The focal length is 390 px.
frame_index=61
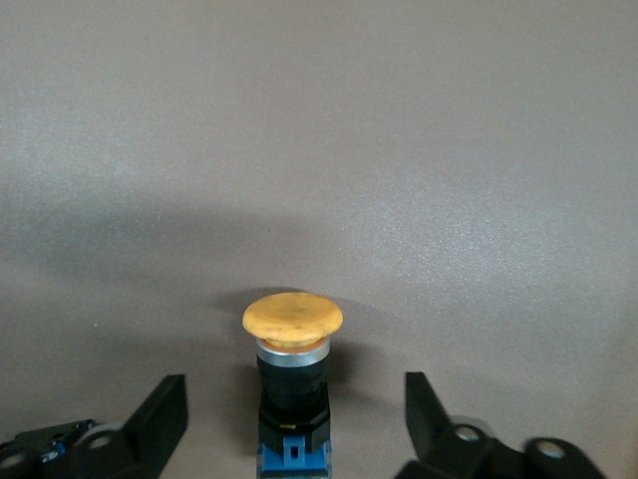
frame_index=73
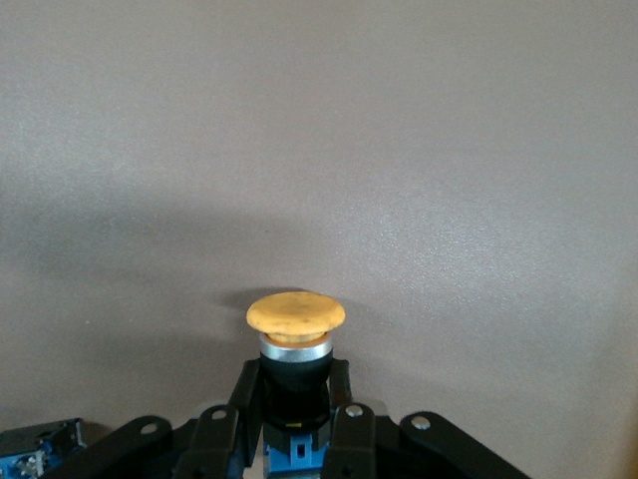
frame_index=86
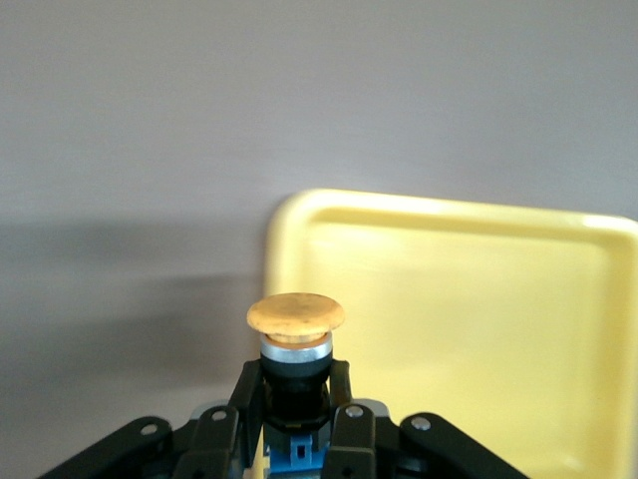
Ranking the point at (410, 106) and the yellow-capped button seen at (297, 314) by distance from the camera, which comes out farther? The point at (410, 106).
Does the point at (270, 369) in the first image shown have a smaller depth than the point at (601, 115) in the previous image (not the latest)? Yes.
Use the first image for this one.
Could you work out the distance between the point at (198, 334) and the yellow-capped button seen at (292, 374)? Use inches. 2.3 inches.
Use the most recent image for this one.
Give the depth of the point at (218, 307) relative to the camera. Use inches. 11.3 inches.
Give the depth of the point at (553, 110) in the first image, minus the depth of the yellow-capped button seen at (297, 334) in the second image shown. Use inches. 1.8 inches.
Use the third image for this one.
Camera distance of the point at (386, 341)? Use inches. 12.4 inches.
